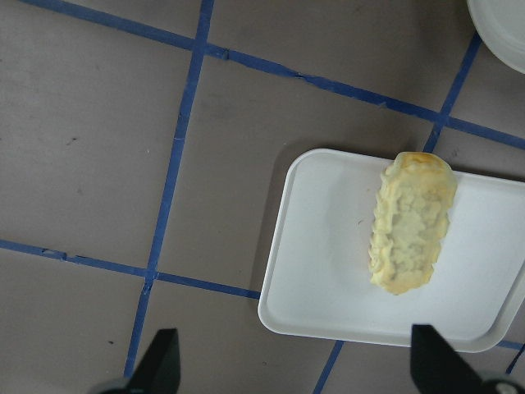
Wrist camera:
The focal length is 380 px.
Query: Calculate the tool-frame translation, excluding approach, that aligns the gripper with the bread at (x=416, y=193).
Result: 0.122m to the right, 0.041m up
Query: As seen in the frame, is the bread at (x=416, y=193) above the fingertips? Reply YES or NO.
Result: YES
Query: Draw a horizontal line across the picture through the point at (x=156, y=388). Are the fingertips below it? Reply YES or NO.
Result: NO
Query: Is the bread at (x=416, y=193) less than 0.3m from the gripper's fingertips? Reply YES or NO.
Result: YES
